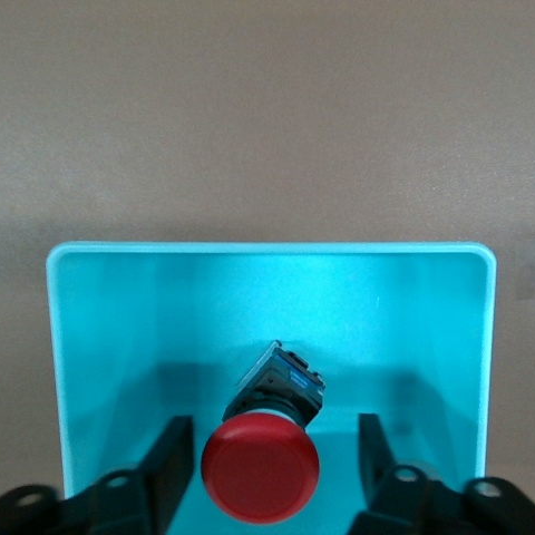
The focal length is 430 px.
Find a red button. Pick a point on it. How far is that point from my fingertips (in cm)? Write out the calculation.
Where the fingertips would meet: pixel (276, 435), depth ~ 16.4 cm
Red button: pixel (261, 463), depth ~ 13.4 cm
Ahead = object depth - fingertip depth = 13.4 - 16.4 = -3.0 cm
Right of the fingertips ~ -0.3 cm
Down from the fingertips ~ -0.3 cm
Straight-line distance = sqrt(ahead**2 + right**2 + down**2) = sqrt((-3.0)**2 + (-0.3)**2 + (-0.3)**2) = 3.0 cm
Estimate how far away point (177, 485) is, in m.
0.139
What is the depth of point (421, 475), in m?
0.113
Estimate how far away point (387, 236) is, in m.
0.205
